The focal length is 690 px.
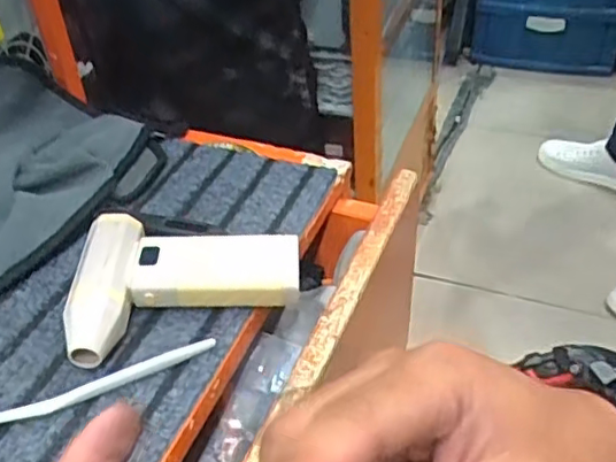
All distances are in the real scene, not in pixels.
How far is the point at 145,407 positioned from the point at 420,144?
1.30 meters

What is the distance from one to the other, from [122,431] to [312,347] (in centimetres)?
23.0

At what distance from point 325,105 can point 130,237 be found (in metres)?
0.67

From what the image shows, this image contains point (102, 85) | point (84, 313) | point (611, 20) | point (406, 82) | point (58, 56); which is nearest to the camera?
point (84, 313)

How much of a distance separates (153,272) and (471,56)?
1946 millimetres

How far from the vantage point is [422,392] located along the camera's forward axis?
20.0cm

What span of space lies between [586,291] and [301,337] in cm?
110.7

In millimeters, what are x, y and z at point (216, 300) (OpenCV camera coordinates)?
(-55, 42, 412)

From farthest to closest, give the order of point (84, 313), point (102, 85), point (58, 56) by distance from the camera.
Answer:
point (102, 85), point (58, 56), point (84, 313)

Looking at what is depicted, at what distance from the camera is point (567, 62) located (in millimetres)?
2126

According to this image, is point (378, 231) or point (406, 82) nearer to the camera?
point (378, 231)

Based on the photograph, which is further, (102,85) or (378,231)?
(102,85)

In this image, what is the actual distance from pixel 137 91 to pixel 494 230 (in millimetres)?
1095

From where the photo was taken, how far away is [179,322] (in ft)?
1.36

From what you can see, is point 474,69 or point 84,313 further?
point 474,69

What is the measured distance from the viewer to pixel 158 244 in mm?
428

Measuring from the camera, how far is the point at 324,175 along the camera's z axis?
51.7 centimetres

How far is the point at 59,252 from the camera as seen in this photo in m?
0.47

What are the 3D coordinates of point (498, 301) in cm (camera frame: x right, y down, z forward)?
(38.6, 14.4, 144.3)

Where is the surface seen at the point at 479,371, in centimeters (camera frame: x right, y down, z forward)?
(5.2, 4.3, 21.5)

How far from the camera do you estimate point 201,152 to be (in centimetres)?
54.9

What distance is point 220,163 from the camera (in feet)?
1.77

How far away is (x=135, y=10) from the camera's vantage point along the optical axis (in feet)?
2.30
